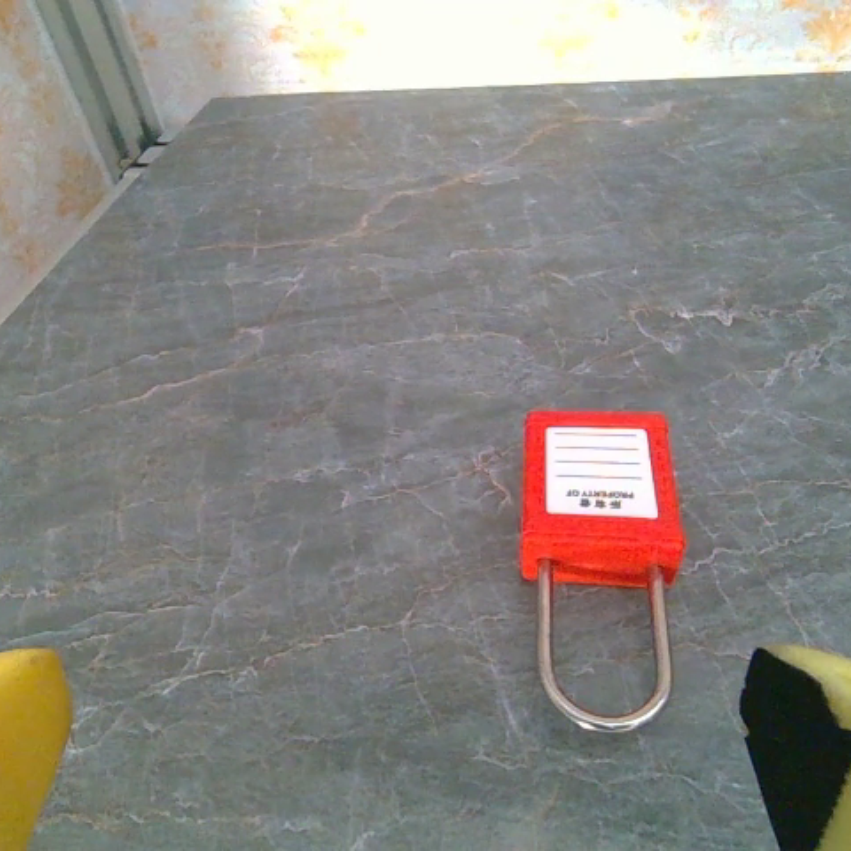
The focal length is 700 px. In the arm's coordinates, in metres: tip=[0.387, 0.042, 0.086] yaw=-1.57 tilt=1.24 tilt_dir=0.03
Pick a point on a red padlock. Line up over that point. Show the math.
Red padlock: at (598, 493)
Where the gripper would land: (430, 843)
Error right in the picture ≈ 0.046 m
Error up in the picture ≈ 0.072 m
Picture right, in the arm's axes = (cos(yaw), sin(yaw)) = (cos(-1.57), sin(-1.57)) = (0.001, -1.000)
Picture up, in the arm's axes = (-sin(yaw), cos(yaw)) = (1.000, 0.001)
Move = error right × picture right + error up × picture up = 0.046 × (0.001, -1.000) + 0.072 × (1.000, 0.001) = (0.072, -0.046) m
New position = tip + move = (0.387, 0.042) + (0.072, -0.046) = (0.459, -0.004) m
Distance to move = √(0.072² + (-0.046)²) = 0.085 m
Lined up to begin with (within 0.02 m)? 0.085 ≥ 0.02, so no
